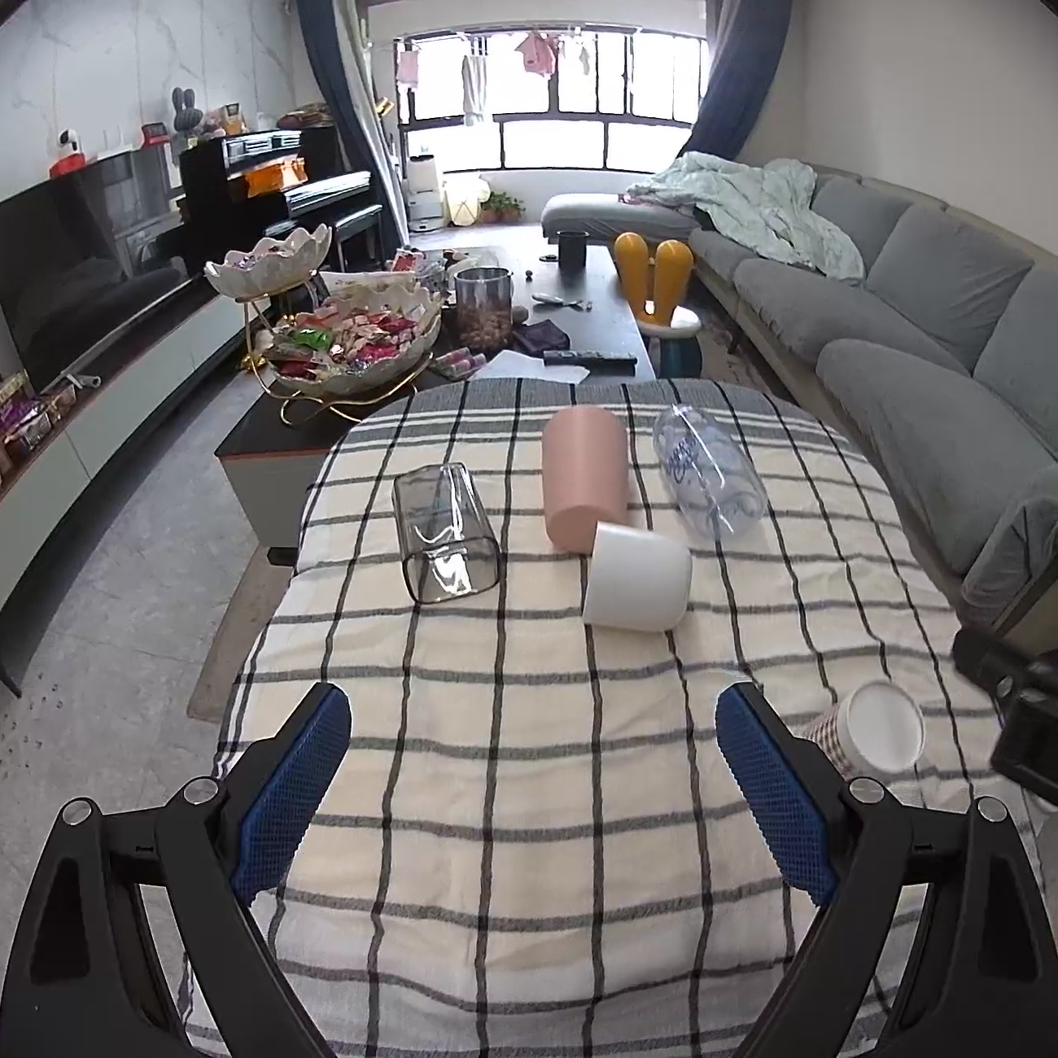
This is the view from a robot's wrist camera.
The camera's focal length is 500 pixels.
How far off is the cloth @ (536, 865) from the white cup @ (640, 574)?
18.1 centimetres

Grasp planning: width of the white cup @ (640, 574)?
6.5 centimetres

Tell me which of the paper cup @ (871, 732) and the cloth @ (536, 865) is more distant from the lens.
the cloth

